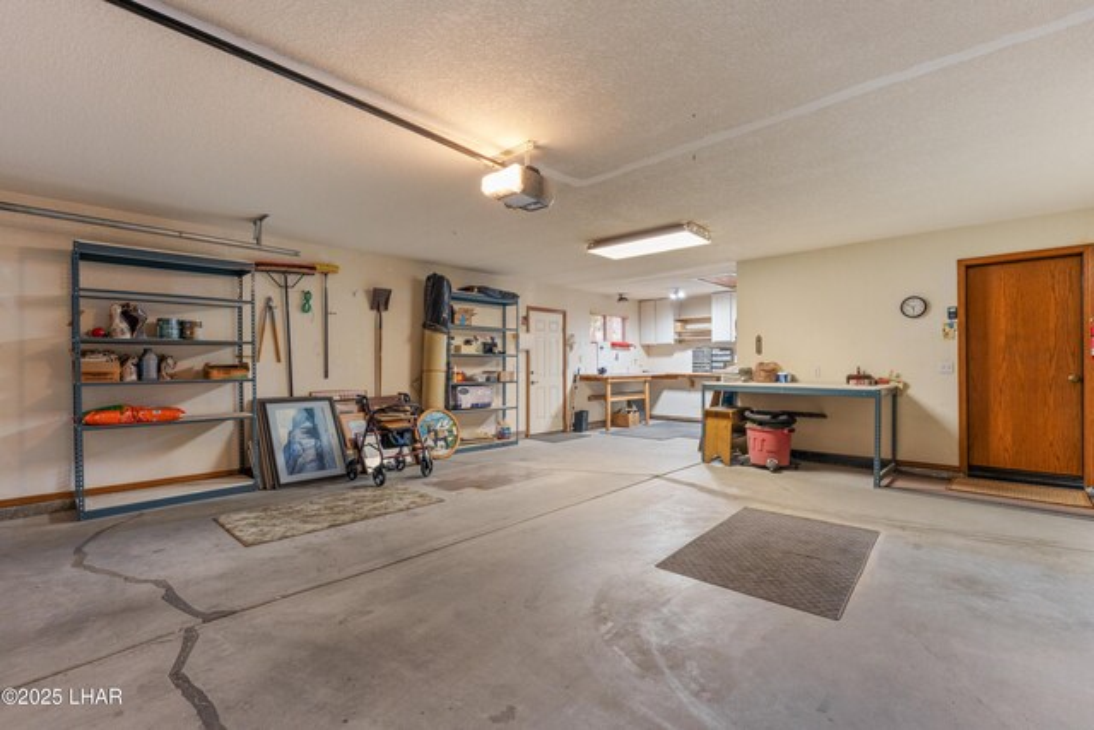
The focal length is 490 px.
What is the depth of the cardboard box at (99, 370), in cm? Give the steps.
Opposite edges: (81, 370), (121, 370)
True size ≈ 33.6 cm
Size in the image = 121 − 81 = 40 px
Distance = focal length × true size / size in the image = 490 × 33.6 / 40 = 411.6 cm
